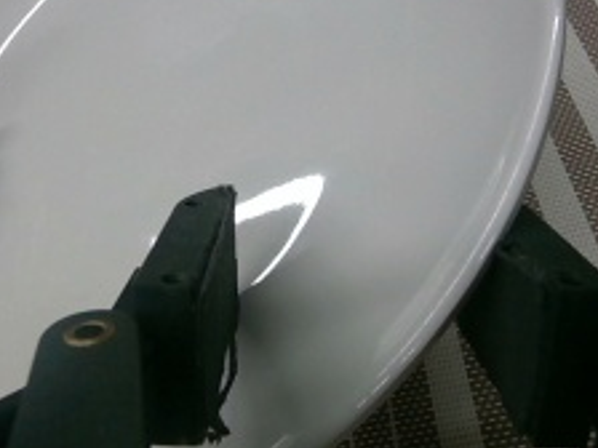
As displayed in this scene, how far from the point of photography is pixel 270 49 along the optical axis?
0.437ft

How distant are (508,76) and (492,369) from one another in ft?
0.140

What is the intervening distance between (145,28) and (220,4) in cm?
2.6

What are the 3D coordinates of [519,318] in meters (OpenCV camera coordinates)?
(0.028, 0.012, 0.075)

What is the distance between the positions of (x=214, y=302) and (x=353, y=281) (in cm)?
2.2

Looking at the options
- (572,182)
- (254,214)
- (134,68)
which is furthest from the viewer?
(572,182)

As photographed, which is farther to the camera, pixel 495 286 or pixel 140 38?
pixel 140 38

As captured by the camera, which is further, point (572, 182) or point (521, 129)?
point (572, 182)

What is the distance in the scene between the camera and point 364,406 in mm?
76

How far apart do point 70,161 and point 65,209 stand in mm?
18

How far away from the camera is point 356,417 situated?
0.248ft

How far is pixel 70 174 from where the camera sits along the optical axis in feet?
0.514

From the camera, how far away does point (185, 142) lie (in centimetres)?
13.7

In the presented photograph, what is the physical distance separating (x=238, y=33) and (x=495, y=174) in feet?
0.286

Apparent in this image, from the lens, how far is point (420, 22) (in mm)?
101

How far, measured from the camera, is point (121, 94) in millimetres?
162

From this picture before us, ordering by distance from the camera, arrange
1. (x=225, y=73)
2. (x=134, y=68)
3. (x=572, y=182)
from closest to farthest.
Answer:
(x=225, y=73) < (x=134, y=68) < (x=572, y=182)

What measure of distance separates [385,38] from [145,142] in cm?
7.0

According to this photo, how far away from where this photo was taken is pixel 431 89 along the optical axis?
9.5 cm

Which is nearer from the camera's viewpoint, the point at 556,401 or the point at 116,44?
the point at 556,401

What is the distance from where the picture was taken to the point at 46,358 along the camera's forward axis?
6.3 centimetres

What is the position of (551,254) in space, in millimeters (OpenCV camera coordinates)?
(33, 4, 75)

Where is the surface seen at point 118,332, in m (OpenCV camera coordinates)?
(-0.021, 0.012, 0.067)
